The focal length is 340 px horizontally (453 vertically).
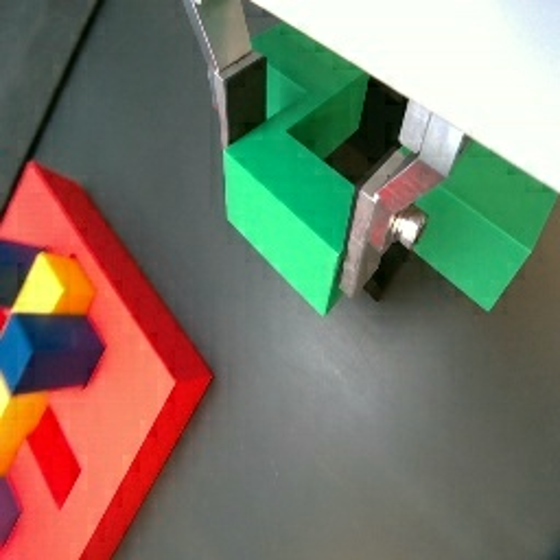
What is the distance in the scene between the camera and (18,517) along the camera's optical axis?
0.286 meters

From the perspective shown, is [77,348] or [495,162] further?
[77,348]

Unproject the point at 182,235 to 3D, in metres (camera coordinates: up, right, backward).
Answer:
(0.033, -0.083, -0.315)

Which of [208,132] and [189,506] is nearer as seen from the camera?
[189,506]

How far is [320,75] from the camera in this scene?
7.55 inches

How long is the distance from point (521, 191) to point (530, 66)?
123mm

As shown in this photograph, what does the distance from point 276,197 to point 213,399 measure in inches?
7.24

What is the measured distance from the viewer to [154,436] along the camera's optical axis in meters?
0.255

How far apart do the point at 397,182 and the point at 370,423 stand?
0.169m

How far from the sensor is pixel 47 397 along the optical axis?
0.293 m

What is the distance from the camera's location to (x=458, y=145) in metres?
0.091

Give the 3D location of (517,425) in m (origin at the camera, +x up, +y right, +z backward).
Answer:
(-0.066, 0.149, -0.208)

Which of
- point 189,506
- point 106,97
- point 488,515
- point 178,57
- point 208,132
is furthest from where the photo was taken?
point 106,97

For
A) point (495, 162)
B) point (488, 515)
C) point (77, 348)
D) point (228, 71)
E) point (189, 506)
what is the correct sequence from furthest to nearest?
point (189, 506) > point (77, 348) > point (488, 515) > point (495, 162) > point (228, 71)

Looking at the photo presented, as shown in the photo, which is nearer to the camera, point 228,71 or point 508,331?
point 228,71

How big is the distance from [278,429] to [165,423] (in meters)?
0.087

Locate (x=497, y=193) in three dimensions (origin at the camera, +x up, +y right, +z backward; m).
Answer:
(0.030, 0.101, -0.153)

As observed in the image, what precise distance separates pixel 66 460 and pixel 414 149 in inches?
13.24

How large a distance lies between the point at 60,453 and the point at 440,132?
34.7cm

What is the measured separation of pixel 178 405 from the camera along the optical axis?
262 millimetres

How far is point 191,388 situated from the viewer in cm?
26.4

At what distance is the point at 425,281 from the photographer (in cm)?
23.5

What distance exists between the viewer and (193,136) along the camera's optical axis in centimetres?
32.0
